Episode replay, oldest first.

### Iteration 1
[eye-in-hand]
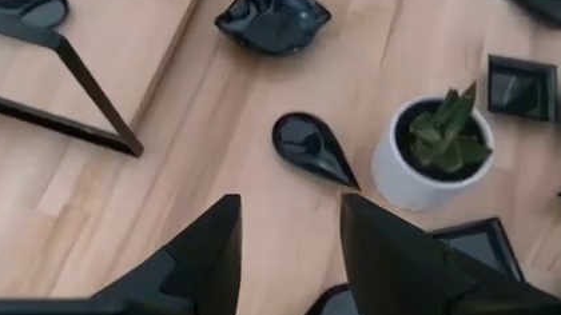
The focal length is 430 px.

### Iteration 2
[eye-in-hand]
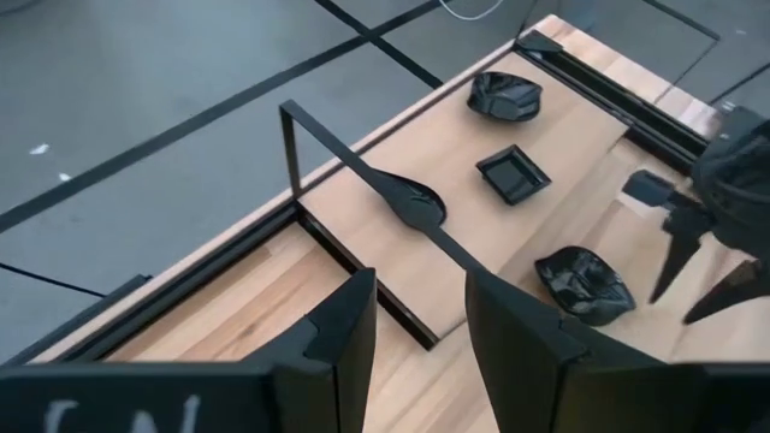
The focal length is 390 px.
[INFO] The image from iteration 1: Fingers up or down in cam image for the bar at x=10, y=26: up
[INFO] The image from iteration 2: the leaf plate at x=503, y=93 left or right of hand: right
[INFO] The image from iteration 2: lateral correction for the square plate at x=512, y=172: right
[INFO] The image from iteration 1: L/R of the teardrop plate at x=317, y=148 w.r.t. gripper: right
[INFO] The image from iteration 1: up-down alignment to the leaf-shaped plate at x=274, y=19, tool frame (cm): up by 2.4
